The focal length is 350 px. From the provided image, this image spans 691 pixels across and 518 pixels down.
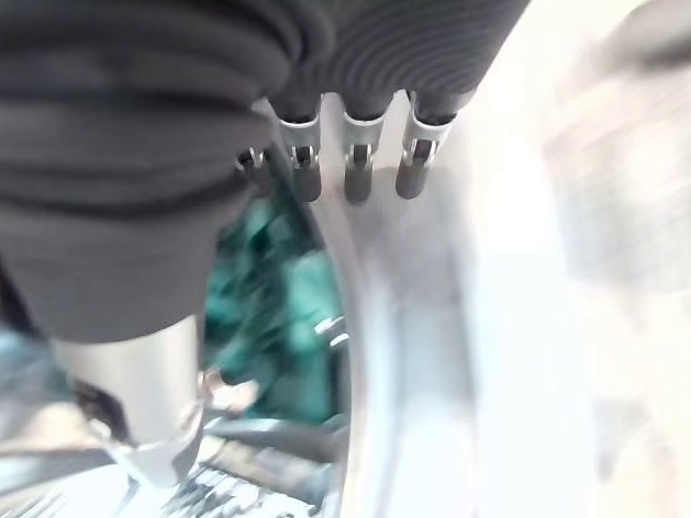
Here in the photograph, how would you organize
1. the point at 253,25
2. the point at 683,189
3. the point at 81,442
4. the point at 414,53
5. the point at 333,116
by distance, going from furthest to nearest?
1. the point at 683,189
2. the point at 333,116
3. the point at 81,442
4. the point at 414,53
5. the point at 253,25

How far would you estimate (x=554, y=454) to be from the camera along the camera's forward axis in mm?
189

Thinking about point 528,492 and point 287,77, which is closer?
point 287,77

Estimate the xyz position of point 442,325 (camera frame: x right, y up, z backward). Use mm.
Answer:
(49, -34, -176)

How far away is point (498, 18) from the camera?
7.6cm

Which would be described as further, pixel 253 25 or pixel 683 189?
pixel 683 189

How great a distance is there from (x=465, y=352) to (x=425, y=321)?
2.6 centimetres

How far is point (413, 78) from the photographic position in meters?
0.088

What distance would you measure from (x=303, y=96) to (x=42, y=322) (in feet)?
0.252

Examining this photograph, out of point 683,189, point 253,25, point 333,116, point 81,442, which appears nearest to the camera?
point 253,25

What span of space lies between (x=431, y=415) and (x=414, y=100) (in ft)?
0.473

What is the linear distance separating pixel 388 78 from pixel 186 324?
0.242 ft

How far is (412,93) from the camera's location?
0.106m

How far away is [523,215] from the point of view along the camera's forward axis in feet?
0.731

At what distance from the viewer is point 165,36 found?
0.049 metres

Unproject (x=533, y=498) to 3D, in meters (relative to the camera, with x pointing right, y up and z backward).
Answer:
(0.100, -0.128, -0.183)

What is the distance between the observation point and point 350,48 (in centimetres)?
7.6

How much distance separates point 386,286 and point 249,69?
0.129 m

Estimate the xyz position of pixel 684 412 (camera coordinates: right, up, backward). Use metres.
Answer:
(0.205, -0.093, -0.211)

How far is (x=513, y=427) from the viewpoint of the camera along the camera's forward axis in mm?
176

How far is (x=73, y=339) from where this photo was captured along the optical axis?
0.064 meters

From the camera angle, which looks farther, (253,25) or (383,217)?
(383,217)

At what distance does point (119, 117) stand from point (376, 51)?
0.055 meters
